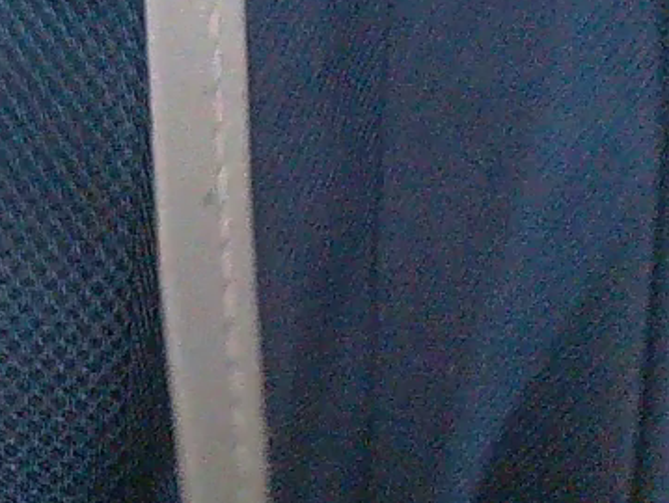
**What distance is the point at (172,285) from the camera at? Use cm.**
8.8 centimetres

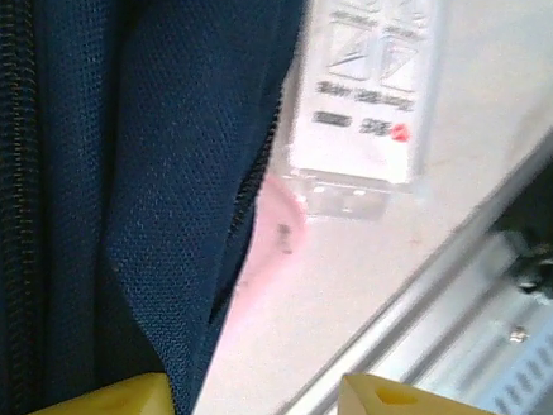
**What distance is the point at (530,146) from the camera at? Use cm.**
30.5 centimetres

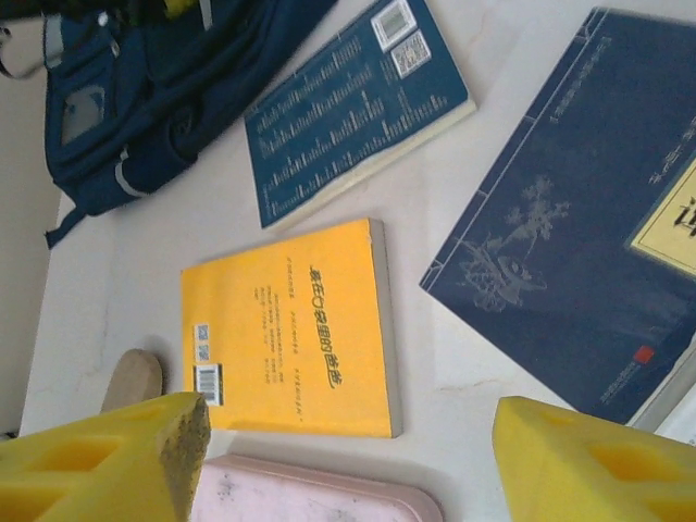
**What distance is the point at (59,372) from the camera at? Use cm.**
56.0 centimetres

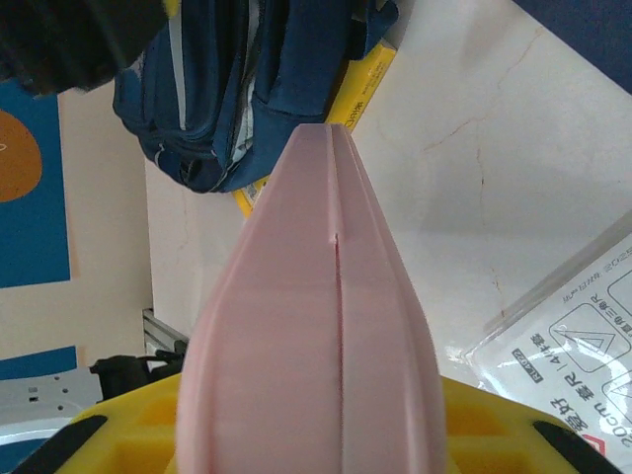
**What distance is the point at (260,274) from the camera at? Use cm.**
6.3 centimetres

